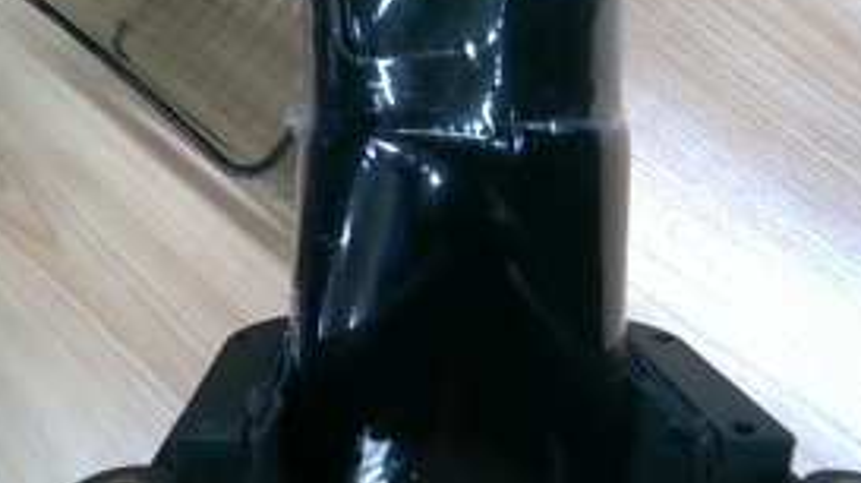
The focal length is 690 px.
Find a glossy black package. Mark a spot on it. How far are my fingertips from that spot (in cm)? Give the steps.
Where the fingertips would meet: pixel (444, 370), depth ≈ 11.2 cm
Glossy black package: pixel (452, 471), depth ≈ 7.7 cm
Forward = object depth − fingertip depth = 7.7 − 11.2 = -3.5 cm
Right of the fingertips ≈ -0.2 cm
Down from the fingertips ≈ 0.9 cm
Straight-line distance = √(forward² + right² + down²) = √((-3.5)² + (-0.2)² + 0.9²) = 3.6 cm
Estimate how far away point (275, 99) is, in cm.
26.2
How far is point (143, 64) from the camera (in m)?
0.285
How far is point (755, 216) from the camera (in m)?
0.206
